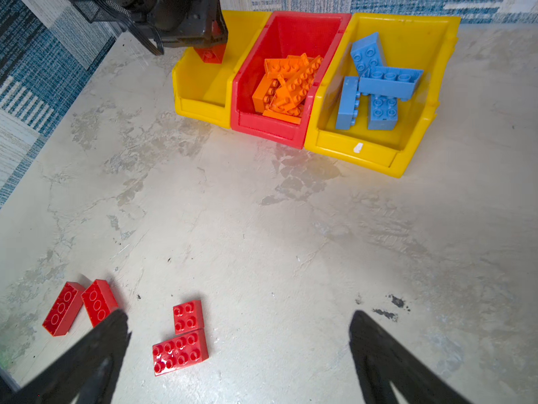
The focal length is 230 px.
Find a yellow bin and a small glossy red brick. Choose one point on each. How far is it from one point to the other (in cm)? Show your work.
Yellow bin: pixel (418, 39), depth: about 28.9 cm
Small glossy red brick: pixel (187, 312), depth: about 28.4 cm
Gap in the image plane: about 43.6 cm
Depth gap = 28.9 - 28.4 = 0.5 cm
Total distance = sqrt(gap in the image plane^2 + depth gap^2) = sqrt(43.6^2 + 0.5^2) = 43.6 cm
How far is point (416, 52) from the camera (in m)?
0.302
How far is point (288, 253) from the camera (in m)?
0.297
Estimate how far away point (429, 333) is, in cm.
23.0
